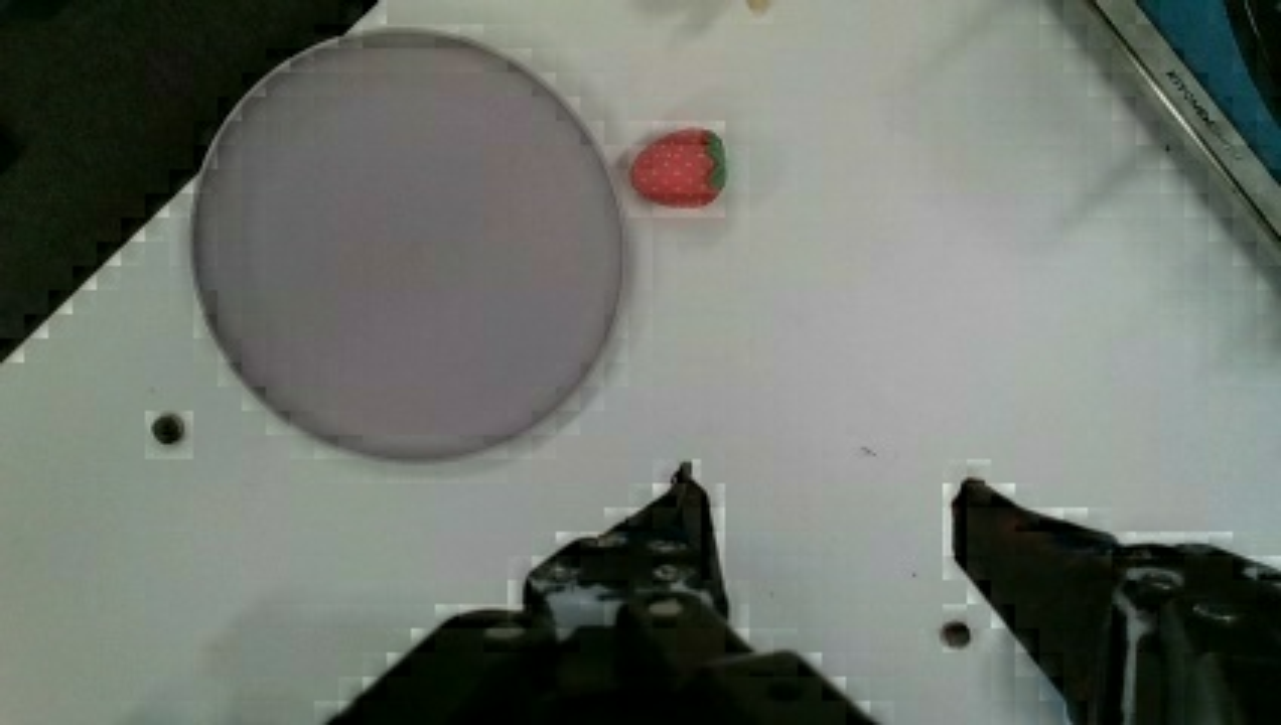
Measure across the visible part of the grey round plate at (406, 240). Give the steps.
Physical size ≈ 23.3 cm
Opposite edges: (191, 244), (623, 244)
Apparent size = 623 - 191 = 432 px
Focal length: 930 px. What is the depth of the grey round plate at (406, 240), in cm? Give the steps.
Distance = focal length * physical size / apparent size = 930 * 23.3 / 432 = 50.2 cm
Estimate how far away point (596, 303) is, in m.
0.51
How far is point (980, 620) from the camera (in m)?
0.51
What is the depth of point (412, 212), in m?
0.51
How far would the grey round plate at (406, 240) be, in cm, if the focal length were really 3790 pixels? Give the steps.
Distance = focal length * physical size / apparent size = 3790 * 23.3 / 432 = 204.4 cm
